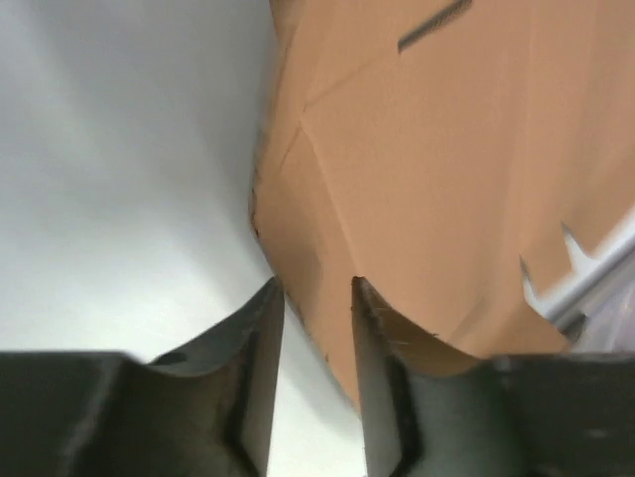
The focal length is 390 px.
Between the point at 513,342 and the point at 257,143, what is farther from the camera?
the point at 513,342

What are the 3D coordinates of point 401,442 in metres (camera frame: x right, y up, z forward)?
(0.014, -0.036, 0.067)

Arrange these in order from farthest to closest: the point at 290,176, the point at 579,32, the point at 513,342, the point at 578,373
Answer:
the point at 513,342 → the point at 579,32 → the point at 290,176 → the point at 578,373

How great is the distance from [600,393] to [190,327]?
0.184m

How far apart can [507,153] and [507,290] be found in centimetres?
15.2

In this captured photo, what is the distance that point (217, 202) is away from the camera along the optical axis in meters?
0.174

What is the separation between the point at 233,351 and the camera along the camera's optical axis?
0.079m

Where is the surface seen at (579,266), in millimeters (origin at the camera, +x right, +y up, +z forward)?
(332, -37, 487)

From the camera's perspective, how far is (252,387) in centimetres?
8.9

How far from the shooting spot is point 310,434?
0.938ft

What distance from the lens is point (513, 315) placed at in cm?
40.2

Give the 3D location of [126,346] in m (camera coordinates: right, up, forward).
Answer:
(-0.089, -0.050, 0.174)

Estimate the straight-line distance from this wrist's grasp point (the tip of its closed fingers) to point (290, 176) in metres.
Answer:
0.056

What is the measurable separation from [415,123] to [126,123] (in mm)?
145

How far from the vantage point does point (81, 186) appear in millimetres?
142

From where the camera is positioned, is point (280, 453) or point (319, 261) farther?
point (280, 453)

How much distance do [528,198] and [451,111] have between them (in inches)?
5.70

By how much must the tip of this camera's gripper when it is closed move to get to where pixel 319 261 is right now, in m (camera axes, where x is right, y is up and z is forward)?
(0.001, 0.005, 0.059)

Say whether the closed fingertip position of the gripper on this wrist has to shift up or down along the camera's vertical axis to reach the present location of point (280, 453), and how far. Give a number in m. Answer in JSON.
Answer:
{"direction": "down", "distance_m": 0.137}

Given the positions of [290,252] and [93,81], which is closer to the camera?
[93,81]

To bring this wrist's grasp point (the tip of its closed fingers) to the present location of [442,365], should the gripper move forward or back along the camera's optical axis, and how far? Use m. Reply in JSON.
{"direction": "back", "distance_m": 0.081}

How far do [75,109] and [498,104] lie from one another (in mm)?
236

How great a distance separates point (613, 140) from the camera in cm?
37.2

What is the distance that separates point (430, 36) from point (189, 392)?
0.202 meters

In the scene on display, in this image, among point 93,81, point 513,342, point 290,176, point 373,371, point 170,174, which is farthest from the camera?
point 513,342

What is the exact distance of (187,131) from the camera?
15.4cm

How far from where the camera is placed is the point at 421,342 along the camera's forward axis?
0.084 metres
